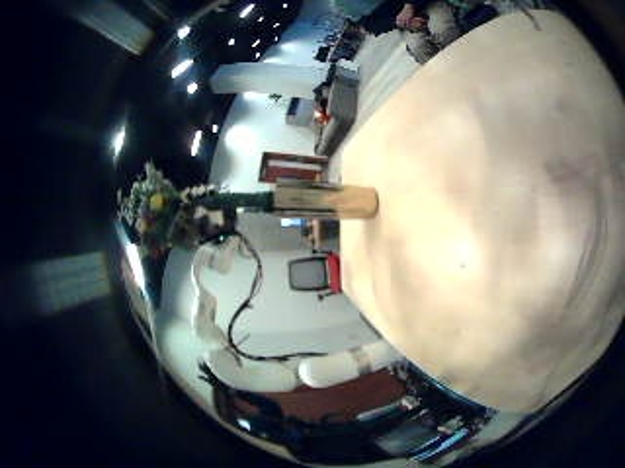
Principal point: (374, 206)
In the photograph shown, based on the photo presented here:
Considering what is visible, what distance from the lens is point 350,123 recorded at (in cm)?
273.6

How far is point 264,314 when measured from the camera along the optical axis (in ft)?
4.593

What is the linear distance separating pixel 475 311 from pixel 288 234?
2715 millimetres

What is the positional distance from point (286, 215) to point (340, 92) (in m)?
3.127

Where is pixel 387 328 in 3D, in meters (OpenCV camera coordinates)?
(0.035, 0.361, 0.349)

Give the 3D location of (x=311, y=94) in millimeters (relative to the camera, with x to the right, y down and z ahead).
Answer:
(-1550, -2697, 2811)

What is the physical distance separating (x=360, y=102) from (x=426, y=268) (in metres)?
3.151

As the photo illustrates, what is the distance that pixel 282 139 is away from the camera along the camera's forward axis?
3540 mm

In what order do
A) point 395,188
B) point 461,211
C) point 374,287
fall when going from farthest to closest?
point 374,287
point 395,188
point 461,211

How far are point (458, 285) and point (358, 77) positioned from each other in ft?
12.738

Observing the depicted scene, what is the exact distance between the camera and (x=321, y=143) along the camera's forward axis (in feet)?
11.738

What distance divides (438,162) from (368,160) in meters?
0.299

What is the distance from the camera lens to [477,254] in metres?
0.183

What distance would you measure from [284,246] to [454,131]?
272.4 cm

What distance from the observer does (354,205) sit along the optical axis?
391 mm

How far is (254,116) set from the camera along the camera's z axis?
3.012 meters

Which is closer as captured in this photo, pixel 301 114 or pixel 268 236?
pixel 268 236

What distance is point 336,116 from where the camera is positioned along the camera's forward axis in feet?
7.960

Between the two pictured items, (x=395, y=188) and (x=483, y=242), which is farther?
(x=395, y=188)

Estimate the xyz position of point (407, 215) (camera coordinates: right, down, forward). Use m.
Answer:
(0.071, 0.021, 0.323)

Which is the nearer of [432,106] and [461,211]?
[461,211]

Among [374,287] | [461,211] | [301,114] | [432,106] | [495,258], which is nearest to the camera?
[495,258]

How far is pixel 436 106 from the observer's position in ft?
0.826
